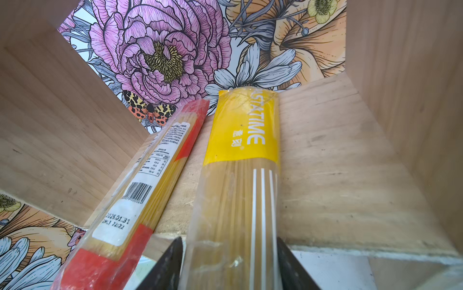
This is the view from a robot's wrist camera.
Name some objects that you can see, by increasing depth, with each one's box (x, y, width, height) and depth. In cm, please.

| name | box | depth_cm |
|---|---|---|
| wooden shelf | [155, 73, 303, 187] | 12.1 |
| red spaghetti package | [51, 99, 158, 191] | 14.1 |
| wooden shelf | [0, 27, 149, 199] | 24.2 |

